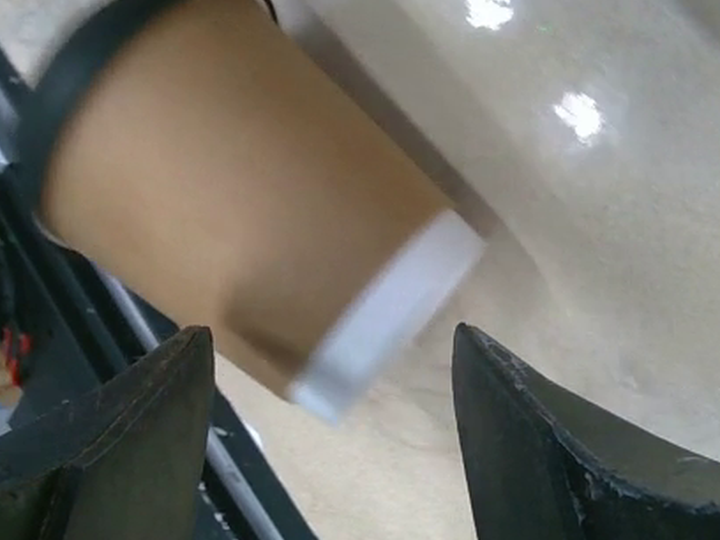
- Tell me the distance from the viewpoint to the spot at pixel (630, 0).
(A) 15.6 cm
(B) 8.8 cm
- (A)
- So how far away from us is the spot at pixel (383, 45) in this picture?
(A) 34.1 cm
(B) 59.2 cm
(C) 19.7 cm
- (C)
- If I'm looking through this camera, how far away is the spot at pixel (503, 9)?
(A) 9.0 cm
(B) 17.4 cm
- (B)
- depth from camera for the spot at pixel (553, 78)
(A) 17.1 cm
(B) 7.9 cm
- (A)
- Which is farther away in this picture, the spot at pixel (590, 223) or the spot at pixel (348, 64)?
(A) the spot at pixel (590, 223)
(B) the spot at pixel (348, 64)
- (B)
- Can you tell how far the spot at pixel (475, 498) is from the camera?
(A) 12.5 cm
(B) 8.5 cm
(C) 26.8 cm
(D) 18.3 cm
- (A)
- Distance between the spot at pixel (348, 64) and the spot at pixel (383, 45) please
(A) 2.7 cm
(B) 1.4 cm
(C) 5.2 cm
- (B)
